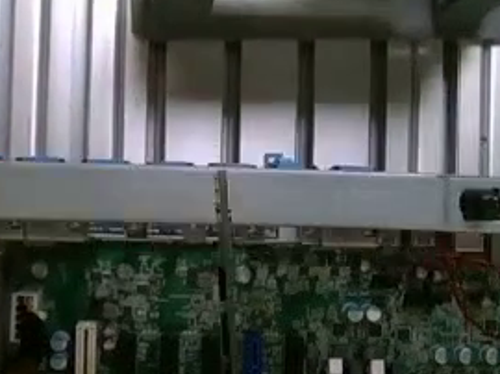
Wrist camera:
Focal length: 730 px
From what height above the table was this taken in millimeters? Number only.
382
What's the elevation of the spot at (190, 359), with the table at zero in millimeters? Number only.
16
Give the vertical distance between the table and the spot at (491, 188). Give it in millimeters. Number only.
170
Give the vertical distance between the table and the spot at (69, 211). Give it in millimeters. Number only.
169
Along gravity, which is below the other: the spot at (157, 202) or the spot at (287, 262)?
spot at (287, 262)
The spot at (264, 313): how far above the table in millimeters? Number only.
17
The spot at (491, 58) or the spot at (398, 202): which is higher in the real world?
spot at (398, 202)
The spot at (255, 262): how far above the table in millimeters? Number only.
16
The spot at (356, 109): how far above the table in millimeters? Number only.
0
